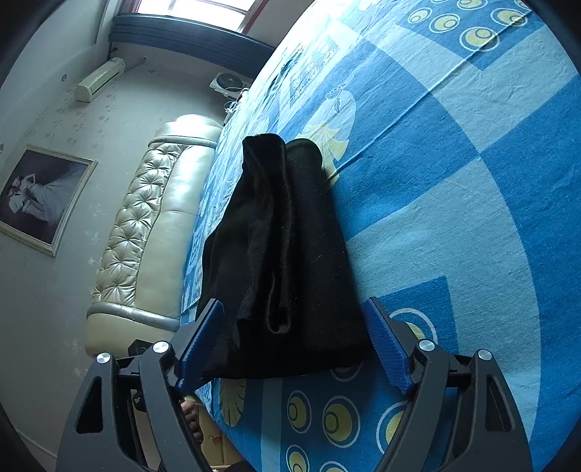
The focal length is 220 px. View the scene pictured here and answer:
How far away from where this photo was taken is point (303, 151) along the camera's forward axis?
17.0 cm

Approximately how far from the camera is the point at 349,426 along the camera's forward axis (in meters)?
0.090

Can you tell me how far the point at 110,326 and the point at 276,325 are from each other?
3.343 feet

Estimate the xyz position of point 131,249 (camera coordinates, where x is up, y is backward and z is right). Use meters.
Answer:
(-0.034, -0.915, -0.821)

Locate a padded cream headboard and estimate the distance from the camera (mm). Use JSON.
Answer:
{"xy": [145, 232], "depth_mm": 976}

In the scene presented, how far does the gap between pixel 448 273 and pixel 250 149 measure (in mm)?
167

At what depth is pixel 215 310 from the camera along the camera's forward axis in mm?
103

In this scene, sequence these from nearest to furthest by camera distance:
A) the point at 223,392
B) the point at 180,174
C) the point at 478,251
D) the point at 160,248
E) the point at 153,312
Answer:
the point at 478,251
the point at 223,392
the point at 153,312
the point at 160,248
the point at 180,174

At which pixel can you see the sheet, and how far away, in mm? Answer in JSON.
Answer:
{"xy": [454, 163], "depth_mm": 82}

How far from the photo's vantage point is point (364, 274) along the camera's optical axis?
0.119 meters

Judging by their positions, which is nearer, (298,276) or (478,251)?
(478,251)

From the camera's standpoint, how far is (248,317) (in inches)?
4.66

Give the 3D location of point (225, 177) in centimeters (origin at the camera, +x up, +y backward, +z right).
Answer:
(21.6, -69.2, -22.5)

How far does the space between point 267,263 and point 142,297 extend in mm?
998

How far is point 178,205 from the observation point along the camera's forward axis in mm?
1098

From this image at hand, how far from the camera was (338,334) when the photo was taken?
101 mm

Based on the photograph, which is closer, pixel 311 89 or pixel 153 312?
pixel 311 89

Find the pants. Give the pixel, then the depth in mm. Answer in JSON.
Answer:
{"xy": [290, 254], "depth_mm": 129}

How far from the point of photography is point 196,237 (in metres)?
0.945

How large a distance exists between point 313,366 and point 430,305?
0.073 m
